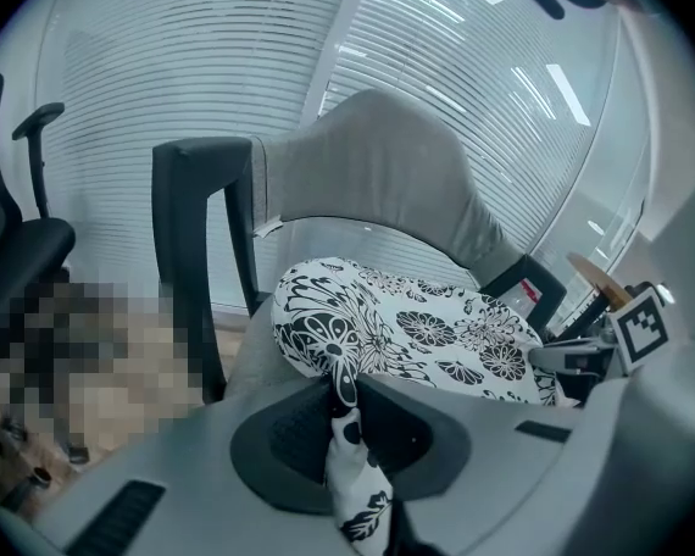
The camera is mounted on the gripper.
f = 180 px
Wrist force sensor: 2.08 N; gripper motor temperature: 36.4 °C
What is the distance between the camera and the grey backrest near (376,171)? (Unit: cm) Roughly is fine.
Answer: 31 cm.
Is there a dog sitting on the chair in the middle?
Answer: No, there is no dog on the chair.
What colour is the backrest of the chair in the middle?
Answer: Grey
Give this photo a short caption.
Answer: Gripper holding patterned cloth by a chair
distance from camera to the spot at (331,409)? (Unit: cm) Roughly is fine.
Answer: 9 cm.
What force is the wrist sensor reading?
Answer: 2.08 N
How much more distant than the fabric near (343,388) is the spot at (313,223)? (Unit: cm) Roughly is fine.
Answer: 41 cm.
